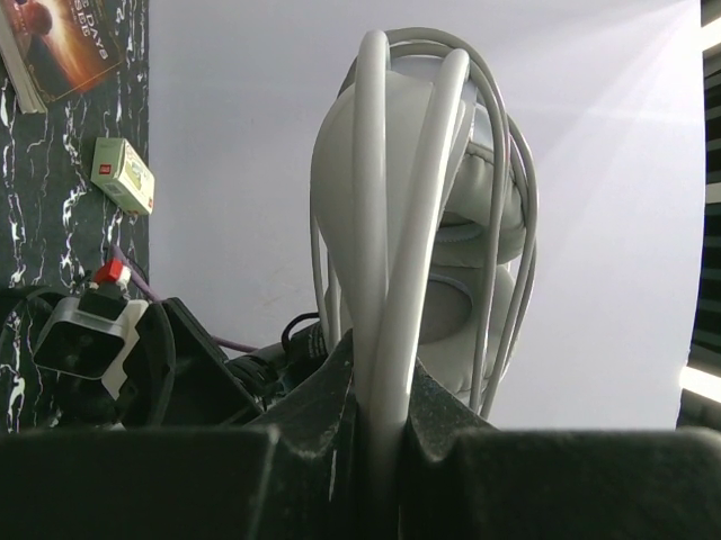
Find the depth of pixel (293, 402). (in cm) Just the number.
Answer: 8.8
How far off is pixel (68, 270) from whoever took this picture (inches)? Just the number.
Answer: 20.8
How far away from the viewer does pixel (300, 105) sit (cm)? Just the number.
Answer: 81.6
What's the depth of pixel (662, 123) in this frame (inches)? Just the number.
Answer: 33.1
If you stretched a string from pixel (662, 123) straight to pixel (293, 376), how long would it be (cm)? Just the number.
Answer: 85.1
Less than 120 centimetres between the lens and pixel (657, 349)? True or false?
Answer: True
